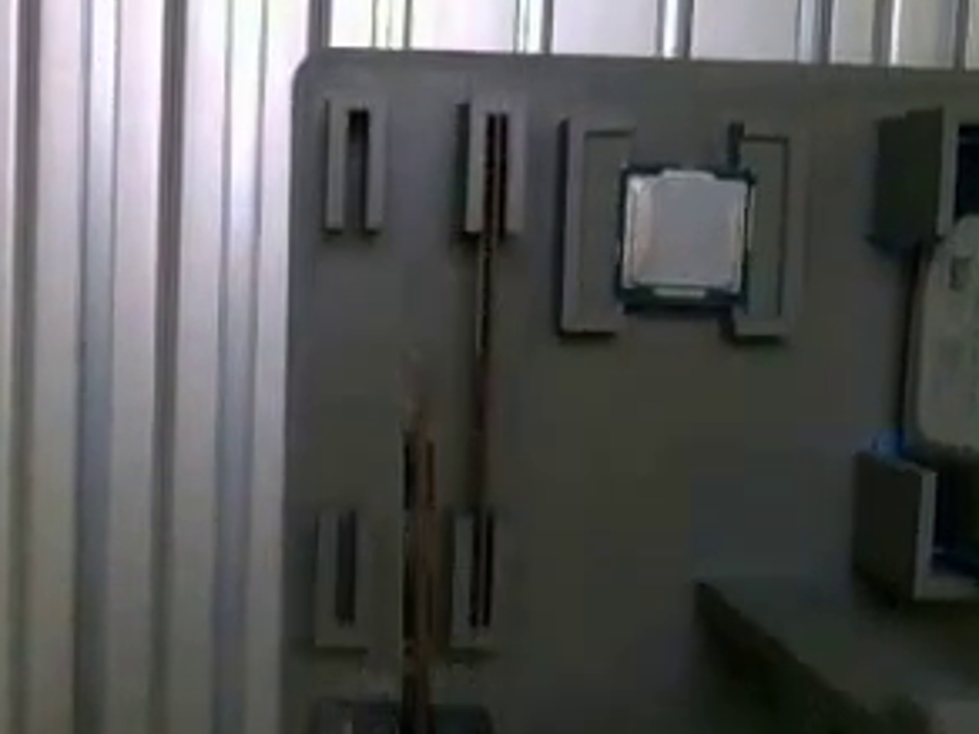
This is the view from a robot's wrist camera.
Input: Is the 0.013 metres opening of the gripper wide enough for the processor chip?
Output: no
Input: To place the processor chip at the grey tray seen at (588,437), would a person move it down or up in the picture?
Output: down
Input: which way would the processor chip have to go, left or right, to be in the middle of the frame horizontally?
Output: left
